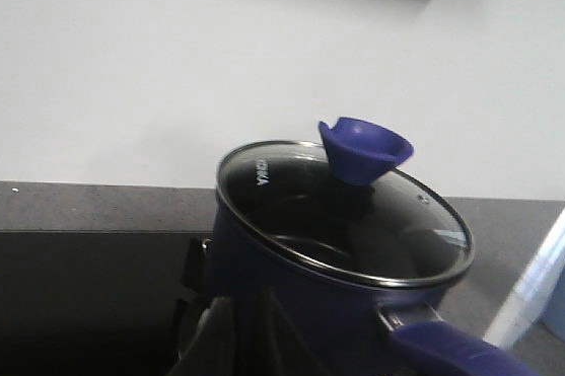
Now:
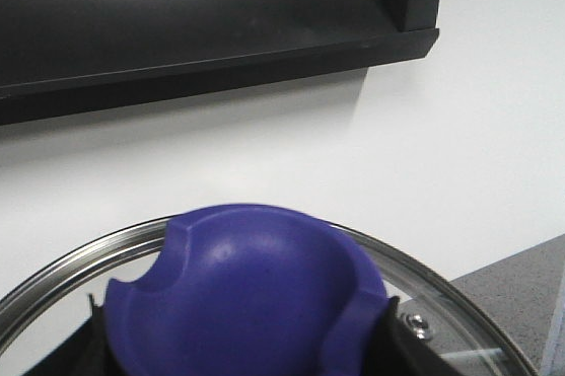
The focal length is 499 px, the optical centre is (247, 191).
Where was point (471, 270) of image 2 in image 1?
[472, 197]
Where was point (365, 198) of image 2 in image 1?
[407, 89]
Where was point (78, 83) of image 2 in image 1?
out of view
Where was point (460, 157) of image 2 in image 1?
[497, 87]
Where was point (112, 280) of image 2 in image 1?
moved
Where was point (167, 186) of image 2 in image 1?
[260, 8]
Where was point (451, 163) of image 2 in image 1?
[489, 89]
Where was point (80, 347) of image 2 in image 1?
on the gripper
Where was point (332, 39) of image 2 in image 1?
out of view
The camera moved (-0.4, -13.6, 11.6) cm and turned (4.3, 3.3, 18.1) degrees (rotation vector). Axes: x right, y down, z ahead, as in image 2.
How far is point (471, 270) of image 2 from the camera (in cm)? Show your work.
Match in image 1: (472, 197)
Lens distortion: small
Corrected for the turn = (472, 197) rotated by (-4.3, -3.3, -18.1) degrees = (435, 169)
Parallax in y = 169 − 270 = -101 px
Pixels from centre = 169 − 191 = -22 px
Depth = (focal length × move down − pixels from centre × move ahead) ÷ parallax = (499 × (-13.6) − (-22) × 11.6) ÷ (-101) = (-6786.4 − (-255.2)) ÷ (-101) = -6531.2 ÷ (-101) = 64.7 cm
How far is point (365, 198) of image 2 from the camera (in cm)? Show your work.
Match in image 1: (407, 89)
Lens distortion: small
Corrected for the turn = (407, 89) rotated by (-4.3, -3.3, -18.1) degrees = (342, 89)
Parallax in y = 89 − 198 = -109 px
Pixels from centre = 89 − 191 = -102 px
Depth = (focal length × move down − pixels from centre × move ahead) ÷ parallax = (499 × (-13.6) − (-102) × 11.6) ÷ (-109) = (-6786.4 − (-1183.2)) ÷ (-109) = -5603.2 ÷ (-109) = 51.4 cm
